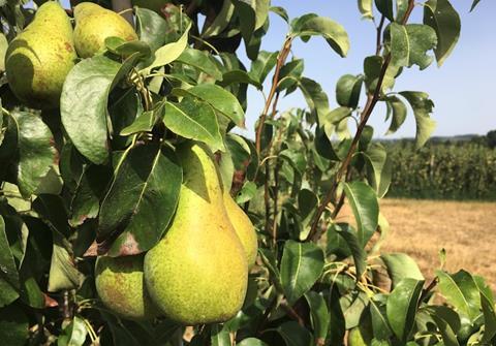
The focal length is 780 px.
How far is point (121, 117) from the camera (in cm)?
51.7
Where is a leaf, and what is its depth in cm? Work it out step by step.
Pixel: (141, 199)
Edge pixels: (117, 255), (162, 147)
Size in pixels = sqrt((162 - 117)^2 + (255 - 147)^2) = 117 px
True size: about 7.4 cm
Distance from the camera = focal length * true size / size in pixels = 780 * 7.4 / 117 = 49.3 cm
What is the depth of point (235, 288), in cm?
48.9
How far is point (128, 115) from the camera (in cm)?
51.6
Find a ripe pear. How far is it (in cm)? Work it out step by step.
Pixel: (198, 250)
Edge pixels: (196, 322), (200, 145)
Size in pixels = sqrt((200 - 196)^2 + (322 - 145)^2) = 177 px
True size: about 11.1 cm
Distance from the camera = focal length * true size / size in pixels = 780 * 11.1 / 177 = 48.9 cm
